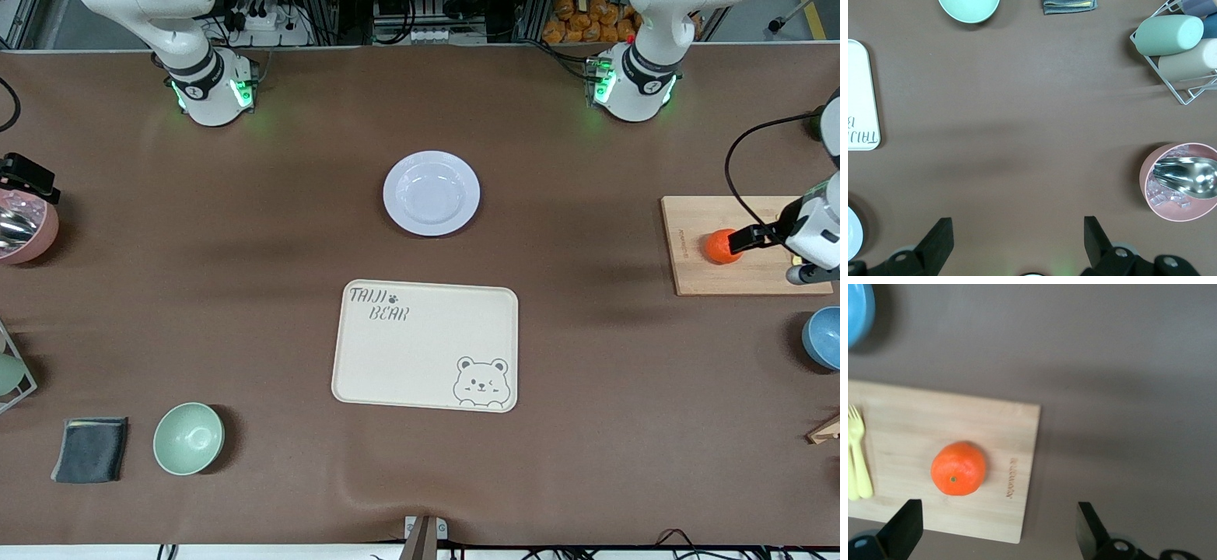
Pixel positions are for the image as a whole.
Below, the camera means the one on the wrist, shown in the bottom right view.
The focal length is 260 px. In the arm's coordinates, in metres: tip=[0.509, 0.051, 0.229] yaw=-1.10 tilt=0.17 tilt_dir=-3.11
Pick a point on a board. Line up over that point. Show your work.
Board: pixel (913, 422)
Going straight down, the gripper lands at: (1020, 423)
Error right in the image ≈ -0.160 m
Error up in the image ≈ 0.002 m
Image right, in the arm's axes = (cos(yaw), sin(yaw)) = (cos(-1.10), sin(-1.10)) = (0.454, -0.891)
Image up, in the arm's axes = (-sin(yaw), cos(yaw)) = (0.891, 0.454)
Move = error right × image right + error up × image up = -0.160 × (0.454, -0.891) + 0.002 × (0.891, 0.454) = (-0.071, 0.143) m
Target = tip + move = (0.509, 0.051) + (-0.071, 0.143) = (0.438, 0.194) m
Length of the move = √((-0.071)² + 0.143²) = 0.160 m
Lined up before the move (within 0.02 m)? 0.160 ≥ 0.02, so no
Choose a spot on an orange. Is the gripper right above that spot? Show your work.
Orange: pixel (958, 467)
Going straight down, the gripper lands at: (1020, 423)
Error right in the image ≈ -0.080 m
Error up in the image ≈ -0.047 m
Image right, in the arm's axes = (cos(yaw), sin(yaw)) = (cos(-1.10), sin(-1.10)) = (0.454, -0.891)
Image up, in the arm's axes = (-sin(yaw), cos(yaw)) = (0.891, 0.454)
Move = error right × image right + error up × image up = -0.080 × (0.454, -0.891) + (-0.047) × (0.891, 0.454) = (-0.078, 0.050) m
Target = tip + move = (0.509, 0.051) + (-0.078, 0.050) = (0.431, 0.101) m
Length of the move = √((-0.078)² + 0.050²) = 0.093 m
Lined up (within 0.02 m)? 0.093 ≥ 0.02, so no
